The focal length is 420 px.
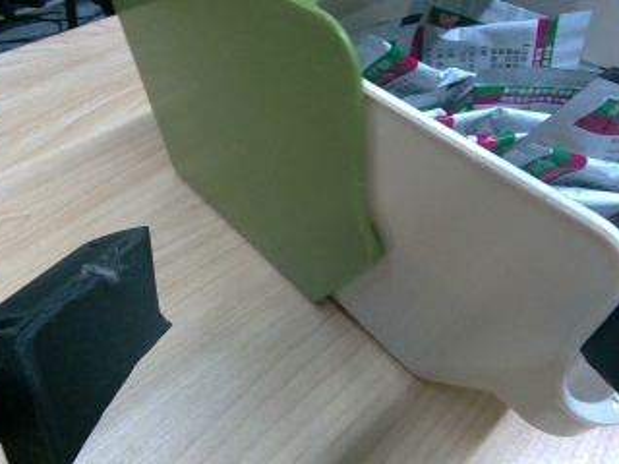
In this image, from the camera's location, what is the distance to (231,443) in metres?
0.15

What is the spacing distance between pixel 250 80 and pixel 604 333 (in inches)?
4.19

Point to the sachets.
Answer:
[589, 107]

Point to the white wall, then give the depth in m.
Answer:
(492, 240), 0.077 m

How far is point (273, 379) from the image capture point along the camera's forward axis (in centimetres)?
16.9

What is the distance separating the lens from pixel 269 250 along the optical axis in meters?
0.19

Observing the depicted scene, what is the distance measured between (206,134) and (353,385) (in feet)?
0.39

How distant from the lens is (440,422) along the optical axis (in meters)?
0.16

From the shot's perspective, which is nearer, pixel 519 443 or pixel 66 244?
pixel 519 443

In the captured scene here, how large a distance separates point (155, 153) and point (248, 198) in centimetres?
11.1

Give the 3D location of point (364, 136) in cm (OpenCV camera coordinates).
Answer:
(1.3, -2.3, 10.1)

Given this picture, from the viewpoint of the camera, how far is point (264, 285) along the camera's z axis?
197mm

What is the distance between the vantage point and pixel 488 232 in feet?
0.25

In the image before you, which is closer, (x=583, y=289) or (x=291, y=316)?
(x=583, y=289)

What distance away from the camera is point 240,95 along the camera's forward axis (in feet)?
0.44

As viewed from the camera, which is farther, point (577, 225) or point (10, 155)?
point (10, 155)

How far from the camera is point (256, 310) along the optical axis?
18.9 centimetres

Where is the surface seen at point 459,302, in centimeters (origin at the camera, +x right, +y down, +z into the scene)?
(3.5, 1.6, 9.6)

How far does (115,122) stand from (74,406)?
0.25 m
